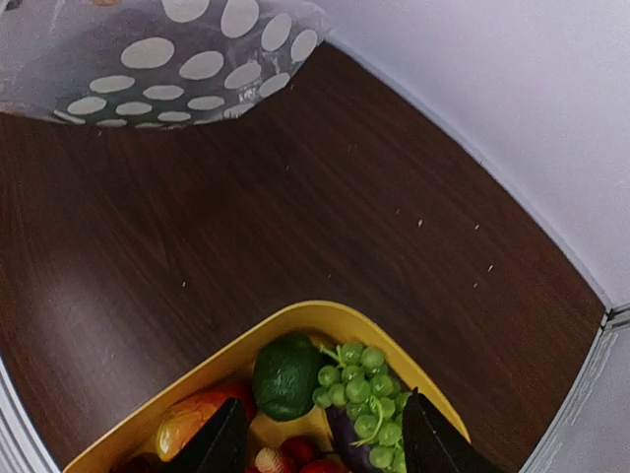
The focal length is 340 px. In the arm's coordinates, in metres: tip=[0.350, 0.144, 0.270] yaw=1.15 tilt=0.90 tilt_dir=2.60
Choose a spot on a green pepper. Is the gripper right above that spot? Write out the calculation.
Green pepper: at (286, 374)
Where the gripper would land: (293, 401)
Error right in the image ≈ -0.007 m
Error up in the image ≈ 0.023 m
Image right, in the arm's axes = (cos(yaw), sin(yaw)) = (cos(1.15), sin(1.15)) = (0.408, 0.913)
Image up, in the arm's axes = (-sin(yaw), cos(yaw)) = (-0.913, 0.408)
Move = error right × image right + error up × image up = -0.007 × (0.408, 0.913) + 0.023 × (-0.913, 0.408) = (-0.024, 0.003) m
Target = tip + move = (0.350, 0.144) + (-0.024, 0.003) = (0.326, 0.147) m
Distance to move = √((-0.024)² + 0.003²) = 0.024 m
Lined up (within 0.02 m)? 0.024 ≥ 0.02, so no
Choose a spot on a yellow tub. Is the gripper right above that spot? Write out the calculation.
Yellow tub: at (325, 313)
Where the gripper would land: (293, 401)
Error right in the image ≈ 0.022 m
Error up in the image ≈ 0.069 m
Image right, in the arm's axes = (cos(yaw), sin(yaw)) = (cos(1.15), sin(1.15)) = (0.408, 0.913)
Image up, in the arm's axes = (-sin(yaw), cos(yaw)) = (-0.913, 0.408)
Move = error right × image right + error up × image up = 0.022 × (0.408, 0.913) + 0.069 × (-0.913, 0.408) = (-0.054, 0.048) m
Target = tip + move = (0.350, 0.144) + (-0.054, 0.048) = (0.296, 0.192) m
Distance to move = √((-0.054)² + 0.048²) = 0.072 m
Lined up (within 0.02 m)? 0.072 ≥ 0.02, so no
